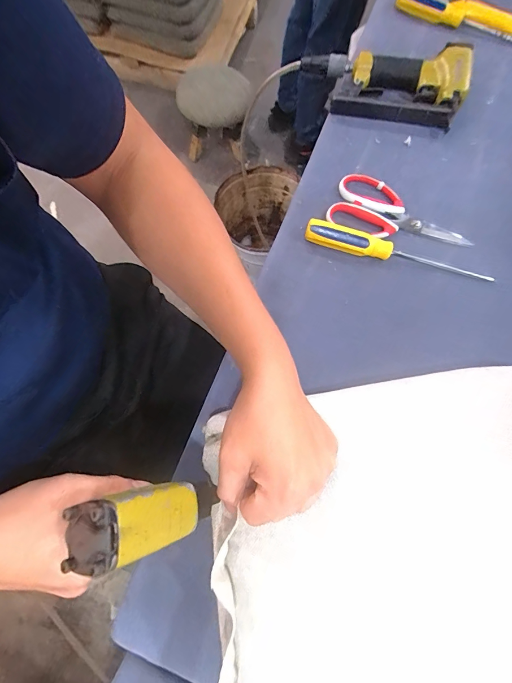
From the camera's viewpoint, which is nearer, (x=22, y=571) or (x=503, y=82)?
(x=22, y=571)

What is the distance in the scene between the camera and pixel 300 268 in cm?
44.4

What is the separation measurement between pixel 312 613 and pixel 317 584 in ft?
0.073

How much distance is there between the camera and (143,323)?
478 millimetres

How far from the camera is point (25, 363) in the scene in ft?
1.019

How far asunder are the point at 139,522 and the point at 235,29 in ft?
5.932

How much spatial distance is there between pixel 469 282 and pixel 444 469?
24.8 centimetres

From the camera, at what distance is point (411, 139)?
50.4 centimetres

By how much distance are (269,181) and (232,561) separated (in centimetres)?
105.9

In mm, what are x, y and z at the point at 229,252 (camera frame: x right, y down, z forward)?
(-25, -82, 306)

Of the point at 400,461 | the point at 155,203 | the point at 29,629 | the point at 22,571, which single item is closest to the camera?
the point at 22,571

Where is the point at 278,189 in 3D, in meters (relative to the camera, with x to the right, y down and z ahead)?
(0.073, -0.495, 1.082)

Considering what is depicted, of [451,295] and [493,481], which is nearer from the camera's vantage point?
[493,481]

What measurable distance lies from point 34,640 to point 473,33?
5.775ft

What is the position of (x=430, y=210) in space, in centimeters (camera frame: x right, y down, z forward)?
(27.0, -20.2, 51.5)

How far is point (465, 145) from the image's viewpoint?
19.44 inches

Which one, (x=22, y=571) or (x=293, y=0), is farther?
(x=293, y=0)

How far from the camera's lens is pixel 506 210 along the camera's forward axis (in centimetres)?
48.7

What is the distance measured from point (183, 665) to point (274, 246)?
1.533 ft

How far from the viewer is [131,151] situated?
0.961 feet

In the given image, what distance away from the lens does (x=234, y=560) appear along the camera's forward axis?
30.2 cm

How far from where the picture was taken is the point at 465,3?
0.575 metres

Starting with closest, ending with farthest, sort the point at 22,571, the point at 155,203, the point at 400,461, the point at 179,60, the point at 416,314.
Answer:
the point at 22,571, the point at 155,203, the point at 400,461, the point at 416,314, the point at 179,60
